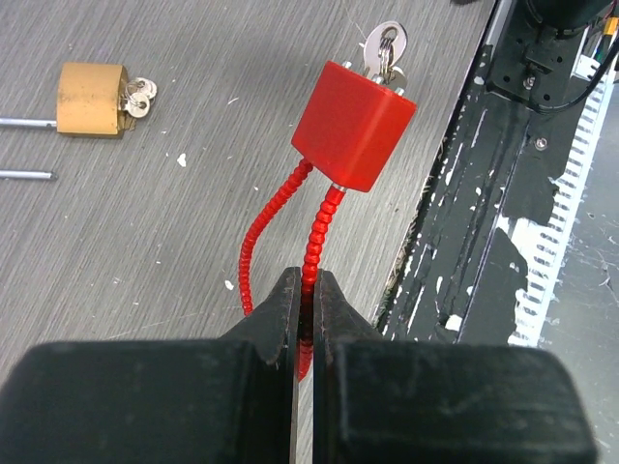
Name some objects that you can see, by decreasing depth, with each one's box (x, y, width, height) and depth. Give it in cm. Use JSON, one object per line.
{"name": "silver key", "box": [134, 77, 24, 23], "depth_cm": 30.2}
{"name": "silver key", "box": [123, 92, 27, 27], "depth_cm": 29.3}
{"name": "brass padlock", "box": [56, 63, 73, 74], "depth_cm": 28.3}

